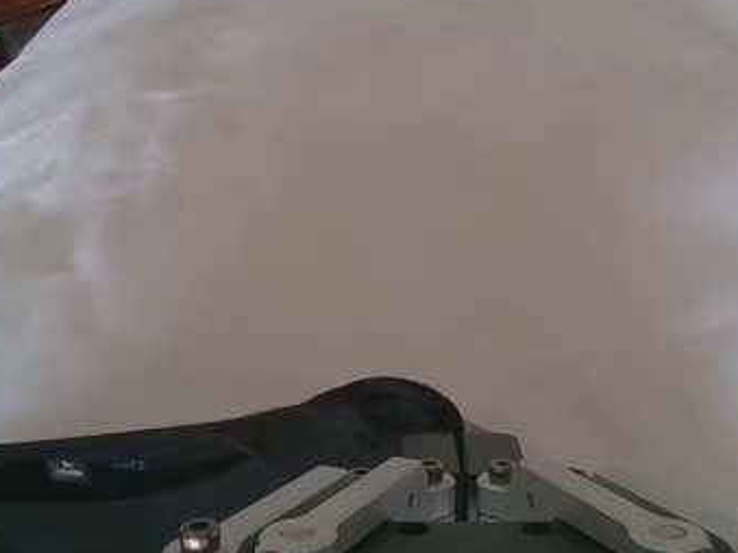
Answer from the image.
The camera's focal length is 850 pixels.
Seen from the camera, pixel x=177, y=96 lies at a depth of 69.0 centimetres.
Checking pixel x=358, y=325 against pixel x=573, y=75, the one with less depth is pixel x=358, y=325.
From the viewpoint of this photo, pixel x=599, y=295 is 35.7 centimetres away.
Between pixel x=693, y=127 and pixel x=308, y=173, the nearer to the camera turns out to be pixel x=693, y=127.
The range from the camera to pixel x=286, y=123 is 58.6 centimetres.
